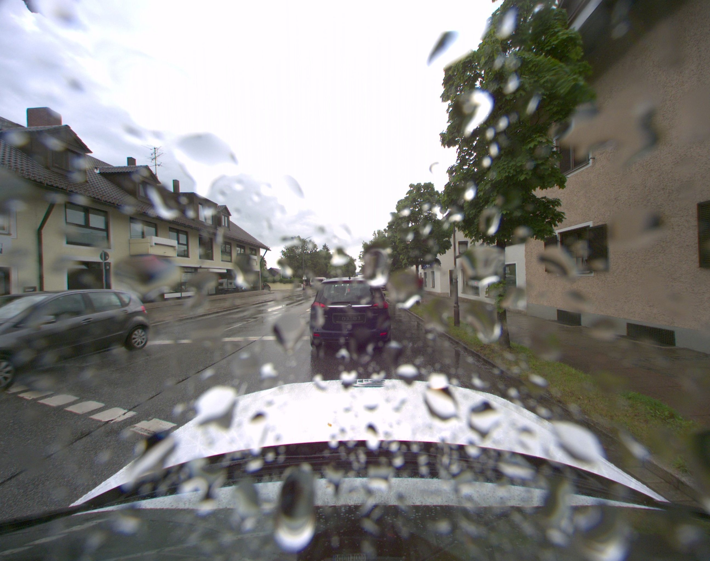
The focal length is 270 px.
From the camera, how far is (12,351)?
431 centimetres

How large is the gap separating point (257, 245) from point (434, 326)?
30.2 m

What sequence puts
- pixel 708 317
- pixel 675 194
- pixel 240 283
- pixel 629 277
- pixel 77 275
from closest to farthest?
1. pixel 708 317
2. pixel 675 194
3. pixel 629 277
4. pixel 77 275
5. pixel 240 283

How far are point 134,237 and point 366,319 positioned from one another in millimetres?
19268

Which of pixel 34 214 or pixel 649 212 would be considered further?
pixel 34 214

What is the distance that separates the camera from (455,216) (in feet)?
19.5

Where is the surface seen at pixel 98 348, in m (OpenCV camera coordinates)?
(-5.45, 1.44, 5.54)

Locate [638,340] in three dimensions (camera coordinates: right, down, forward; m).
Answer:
(5.91, 1.28, 5.63)

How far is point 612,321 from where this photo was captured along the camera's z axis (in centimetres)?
653

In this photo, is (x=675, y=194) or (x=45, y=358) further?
(x=675, y=194)

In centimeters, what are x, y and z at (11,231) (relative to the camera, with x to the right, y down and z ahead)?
(-1478, -198, 1126)

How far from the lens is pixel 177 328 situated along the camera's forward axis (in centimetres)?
815

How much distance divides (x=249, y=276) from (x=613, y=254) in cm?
3699

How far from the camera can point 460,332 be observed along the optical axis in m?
6.90

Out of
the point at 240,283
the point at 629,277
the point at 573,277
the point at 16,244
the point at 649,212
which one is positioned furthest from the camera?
the point at 240,283

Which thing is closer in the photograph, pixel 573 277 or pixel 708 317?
pixel 708 317

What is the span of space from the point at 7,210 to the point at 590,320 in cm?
2184

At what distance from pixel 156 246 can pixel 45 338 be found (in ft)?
49.3

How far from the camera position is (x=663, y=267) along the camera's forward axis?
532cm

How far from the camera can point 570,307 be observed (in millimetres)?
7874

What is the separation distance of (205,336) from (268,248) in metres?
31.3

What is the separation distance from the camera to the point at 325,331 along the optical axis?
5.43m

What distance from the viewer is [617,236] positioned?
6.31 metres
